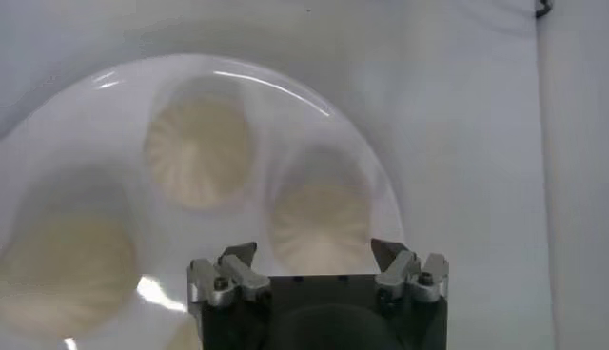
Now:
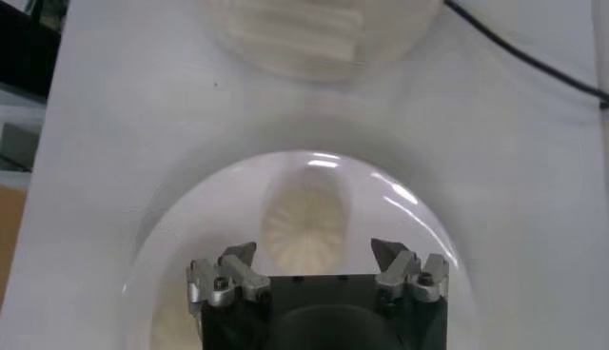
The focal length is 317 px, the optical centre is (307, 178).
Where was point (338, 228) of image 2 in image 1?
[247, 150]
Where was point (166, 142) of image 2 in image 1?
[19, 48]
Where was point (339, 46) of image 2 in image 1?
out of view
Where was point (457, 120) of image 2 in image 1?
[384, 27]
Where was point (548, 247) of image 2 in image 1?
[481, 166]
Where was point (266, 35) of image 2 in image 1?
out of view
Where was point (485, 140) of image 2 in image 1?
[416, 50]
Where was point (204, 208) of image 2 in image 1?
[71, 127]
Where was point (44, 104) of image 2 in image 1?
out of view
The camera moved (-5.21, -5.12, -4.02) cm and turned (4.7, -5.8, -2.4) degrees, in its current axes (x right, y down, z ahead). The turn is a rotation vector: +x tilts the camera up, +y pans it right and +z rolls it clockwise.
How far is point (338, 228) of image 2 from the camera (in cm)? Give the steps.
Match in image 1: (247, 150)
Lens distortion: small
Without the rotation = (247, 150) rotated by (-4.7, 5.8, 2.4) degrees = (281, 175)
Shift in x = 281 - 338 = -57 px
Pixels from centre = 281 - 307 = -26 px
Depth = (focal length * move right - pixels from centre * move ahead) / shift = (317 * (-5.21) - (-26) * (-4.02)) / (-57) = (-1651.57 - 104.52) / (-57) = -1756.09 / (-57) = 30.8 cm
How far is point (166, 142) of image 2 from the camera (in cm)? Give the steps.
Match in image 1: (19, 48)
Lens distortion: small
Without the rotation = (19, 48) rotated by (-4.7, 5.8, 2.4) degrees = (84, 76)
Shift in x = 84 - 166 = -82 px
Pixels from centre = 84 - 307 = -223 px
Depth = (focal length * move right - pixels from centre * move ahead) / shift = (317 * (-5.21) - (-223) * (-4.02)) / (-82) = (-1651.57 - 896.46) / (-82) = -2548.03 / (-82) = 31.1 cm
